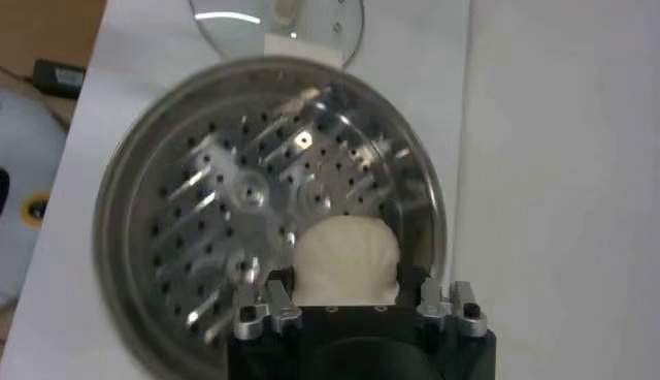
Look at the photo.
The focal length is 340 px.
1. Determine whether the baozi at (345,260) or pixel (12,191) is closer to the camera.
The baozi at (345,260)
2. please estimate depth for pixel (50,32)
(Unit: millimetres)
Approx. 1070 millimetres
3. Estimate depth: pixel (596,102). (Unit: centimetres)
Approx. 42.9 centimetres
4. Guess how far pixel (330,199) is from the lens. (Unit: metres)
Approx. 0.372 metres
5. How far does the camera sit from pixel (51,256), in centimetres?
Approx. 40.1 centimetres
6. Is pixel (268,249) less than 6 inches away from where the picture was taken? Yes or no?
No
